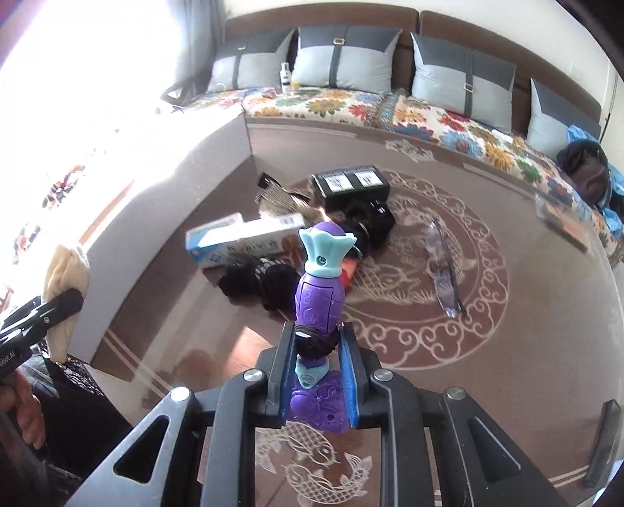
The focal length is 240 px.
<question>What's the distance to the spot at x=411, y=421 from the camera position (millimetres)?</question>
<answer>Maybe 55 mm.</answer>
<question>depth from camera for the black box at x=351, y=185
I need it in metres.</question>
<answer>Roughly 0.320 m from the viewpoint.</answer>
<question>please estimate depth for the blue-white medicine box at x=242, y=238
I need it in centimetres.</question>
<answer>26.3 cm.</answer>
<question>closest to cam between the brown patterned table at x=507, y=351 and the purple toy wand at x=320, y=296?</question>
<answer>The purple toy wand is closer.</answer>
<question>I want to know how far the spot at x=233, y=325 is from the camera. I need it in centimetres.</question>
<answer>The spot at x=233, y=325 sits about 24.7 cm away.</answer>
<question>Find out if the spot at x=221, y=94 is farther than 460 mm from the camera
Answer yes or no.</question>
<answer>Yes</answer>
